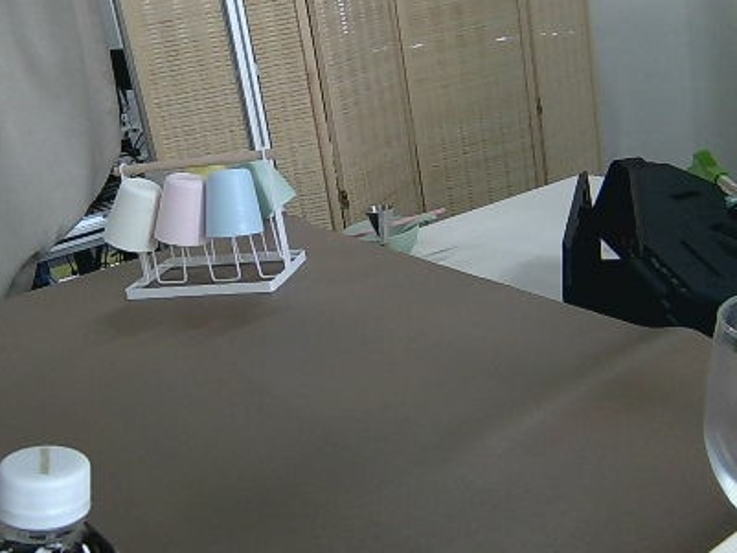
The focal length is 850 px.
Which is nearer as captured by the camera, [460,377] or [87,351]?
[460,377]

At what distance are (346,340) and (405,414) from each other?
0.183m

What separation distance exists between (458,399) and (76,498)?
1.709 feet

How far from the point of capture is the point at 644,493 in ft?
1.923

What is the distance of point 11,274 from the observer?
70.57 inches

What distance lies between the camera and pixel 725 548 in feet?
1.659

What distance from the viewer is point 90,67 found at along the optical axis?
6.090 ft

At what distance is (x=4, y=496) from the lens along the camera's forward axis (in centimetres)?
25.0

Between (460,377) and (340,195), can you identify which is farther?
(340,195)

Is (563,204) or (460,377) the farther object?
(563,204)

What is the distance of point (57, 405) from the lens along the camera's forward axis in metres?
0.864

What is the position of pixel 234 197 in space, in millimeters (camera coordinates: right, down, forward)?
(-171, -101, 1074)

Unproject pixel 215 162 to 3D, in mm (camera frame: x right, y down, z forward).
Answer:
(-207, -155, 1137)

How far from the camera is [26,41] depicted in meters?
1.763

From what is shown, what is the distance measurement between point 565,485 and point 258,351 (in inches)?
15.95

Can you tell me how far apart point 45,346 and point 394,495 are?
23.55 inches

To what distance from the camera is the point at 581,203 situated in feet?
3.535

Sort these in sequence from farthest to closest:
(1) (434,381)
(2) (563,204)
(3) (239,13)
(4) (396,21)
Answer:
(4) (396,21), (2) (563,204), (3) (239,13), (1) (434,381)

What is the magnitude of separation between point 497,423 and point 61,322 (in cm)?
66.7

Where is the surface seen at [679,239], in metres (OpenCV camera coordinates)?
(0.326, -0.039, 0.926)

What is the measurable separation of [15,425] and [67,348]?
0.661 ft

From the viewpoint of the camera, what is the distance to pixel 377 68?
6.928ft

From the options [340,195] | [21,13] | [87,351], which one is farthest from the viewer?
[340,195]
